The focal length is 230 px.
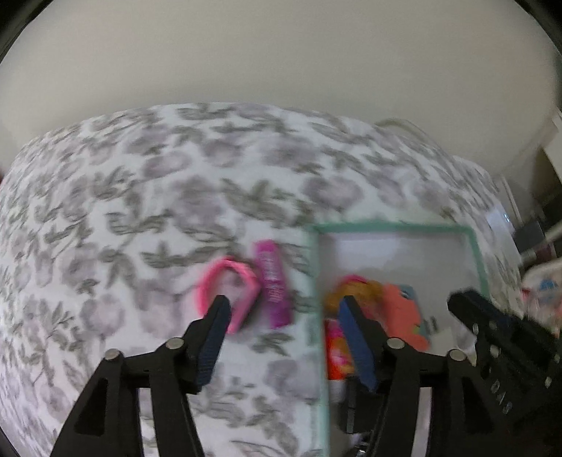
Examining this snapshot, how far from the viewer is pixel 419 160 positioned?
11.87 inches

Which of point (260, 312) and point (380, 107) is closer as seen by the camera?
point (260, 312)

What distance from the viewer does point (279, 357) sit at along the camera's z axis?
171mm

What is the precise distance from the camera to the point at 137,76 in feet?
0.891

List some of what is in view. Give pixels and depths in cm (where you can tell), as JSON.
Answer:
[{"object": "pink watch band", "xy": [229, 283]}, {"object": "purple tube", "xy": [273, 283], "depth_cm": 19.0}, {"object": "toy dog", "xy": [352, 287], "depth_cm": 16.8}]

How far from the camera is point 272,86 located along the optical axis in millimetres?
314

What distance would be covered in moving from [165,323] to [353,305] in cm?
16.6

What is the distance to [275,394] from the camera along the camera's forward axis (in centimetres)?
15.5

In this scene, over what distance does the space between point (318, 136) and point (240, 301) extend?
234mm

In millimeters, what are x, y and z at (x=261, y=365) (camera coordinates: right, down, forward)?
(-17, 116, 167)

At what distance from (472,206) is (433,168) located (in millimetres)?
98

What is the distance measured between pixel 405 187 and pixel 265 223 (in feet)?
0.644

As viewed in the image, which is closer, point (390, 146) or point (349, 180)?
point (349, 180)

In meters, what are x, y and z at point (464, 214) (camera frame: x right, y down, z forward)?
(0.288, -0.027, 0.267)

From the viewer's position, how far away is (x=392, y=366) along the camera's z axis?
6.1 centimetres

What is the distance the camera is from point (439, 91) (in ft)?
0.858

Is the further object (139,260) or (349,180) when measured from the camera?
(349,180)

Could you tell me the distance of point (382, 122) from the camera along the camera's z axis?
35.1 cm
